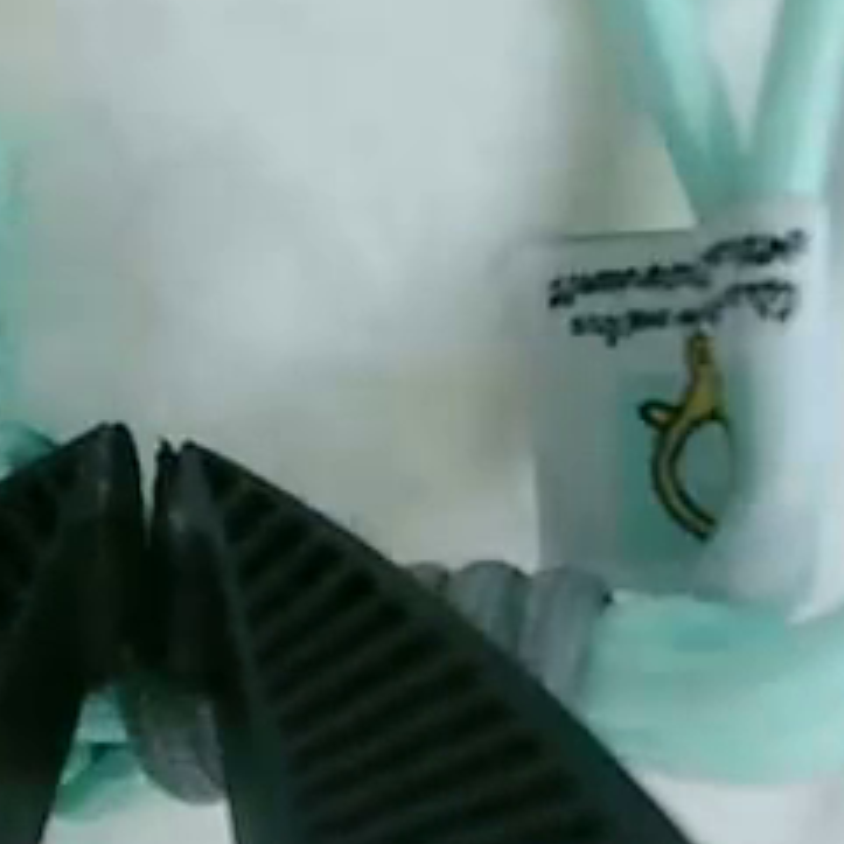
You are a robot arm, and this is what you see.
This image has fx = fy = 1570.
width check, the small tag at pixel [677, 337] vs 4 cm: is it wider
Nope
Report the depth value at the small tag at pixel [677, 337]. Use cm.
13.6
